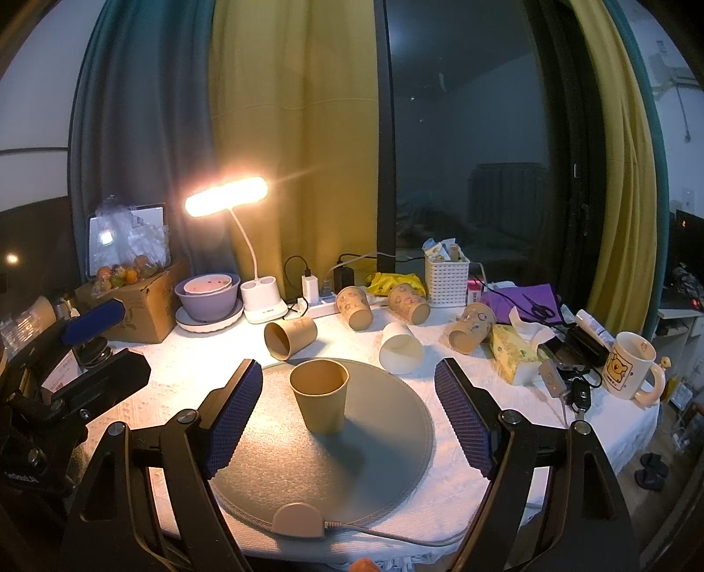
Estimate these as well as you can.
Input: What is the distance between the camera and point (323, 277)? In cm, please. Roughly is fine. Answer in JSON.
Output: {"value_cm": 67}
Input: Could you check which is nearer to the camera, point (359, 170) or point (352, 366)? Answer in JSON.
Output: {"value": "point (352, 366)"}
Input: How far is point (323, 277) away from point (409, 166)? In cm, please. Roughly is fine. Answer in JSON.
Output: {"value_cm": 44}
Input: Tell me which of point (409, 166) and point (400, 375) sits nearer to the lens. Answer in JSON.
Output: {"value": "point (400, 375)"}
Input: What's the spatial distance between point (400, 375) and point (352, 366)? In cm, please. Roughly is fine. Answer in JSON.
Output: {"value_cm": 8}
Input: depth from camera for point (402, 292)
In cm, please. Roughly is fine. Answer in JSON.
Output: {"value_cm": 60}
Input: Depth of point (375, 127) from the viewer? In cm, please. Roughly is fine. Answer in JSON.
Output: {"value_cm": 54}
